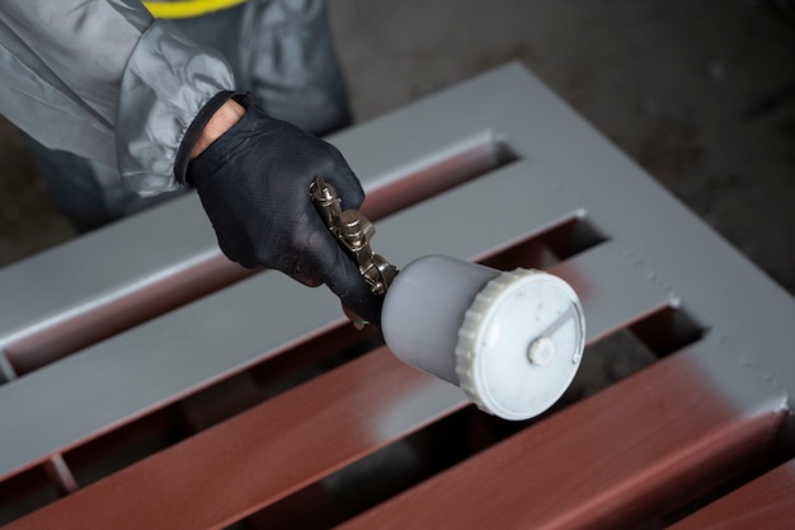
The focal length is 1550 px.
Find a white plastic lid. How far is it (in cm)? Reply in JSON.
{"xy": [520, 343], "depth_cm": 96.2}
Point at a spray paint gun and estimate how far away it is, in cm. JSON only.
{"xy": [470, 319], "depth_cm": 94.3}
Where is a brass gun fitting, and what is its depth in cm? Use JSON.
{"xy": [353, 235], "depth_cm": 104.3}
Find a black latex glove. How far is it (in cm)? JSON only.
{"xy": [277, 202], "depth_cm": 108.0}
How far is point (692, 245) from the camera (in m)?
1.261
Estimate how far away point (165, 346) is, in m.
1.224
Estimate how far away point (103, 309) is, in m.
1.280
